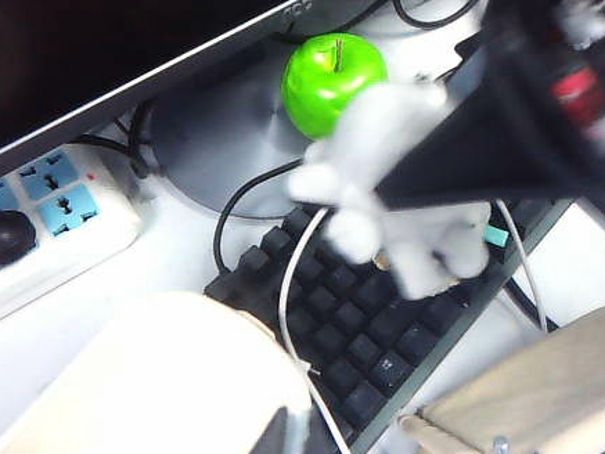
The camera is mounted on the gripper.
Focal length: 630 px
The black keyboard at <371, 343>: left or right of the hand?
Right
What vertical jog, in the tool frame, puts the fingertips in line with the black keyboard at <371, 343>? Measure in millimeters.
Down 190 millimeters
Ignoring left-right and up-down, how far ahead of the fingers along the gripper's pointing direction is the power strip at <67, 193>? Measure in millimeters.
310 millimeters
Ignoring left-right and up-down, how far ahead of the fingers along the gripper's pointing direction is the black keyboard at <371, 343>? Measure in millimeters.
207 millimeters
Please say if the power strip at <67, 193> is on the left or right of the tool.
Left
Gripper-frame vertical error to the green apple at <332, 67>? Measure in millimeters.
Down 76 millimeters
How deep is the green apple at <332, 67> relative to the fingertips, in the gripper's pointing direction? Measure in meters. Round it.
0.36 meters
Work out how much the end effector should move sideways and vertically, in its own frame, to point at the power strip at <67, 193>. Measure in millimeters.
Left 197 millimeters and down 150 millimeters
